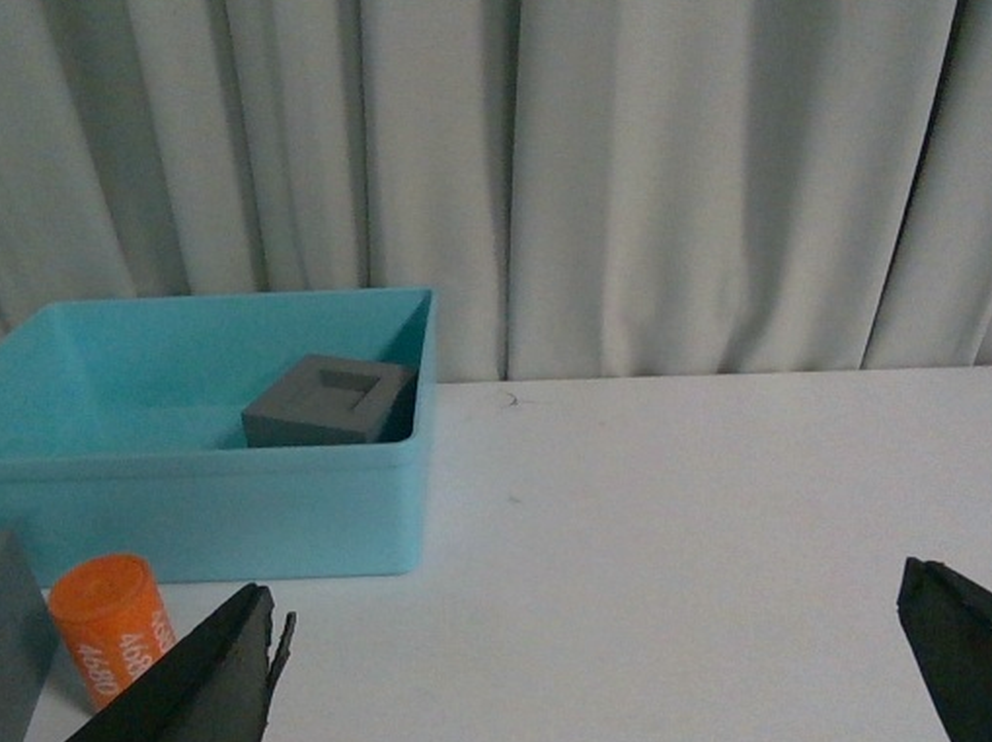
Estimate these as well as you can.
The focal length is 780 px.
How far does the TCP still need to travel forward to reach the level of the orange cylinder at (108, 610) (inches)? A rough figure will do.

About 7 inches.

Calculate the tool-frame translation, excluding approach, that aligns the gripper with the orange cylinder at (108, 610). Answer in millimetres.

Left by 184 millimetres; down by 183 millimetres.

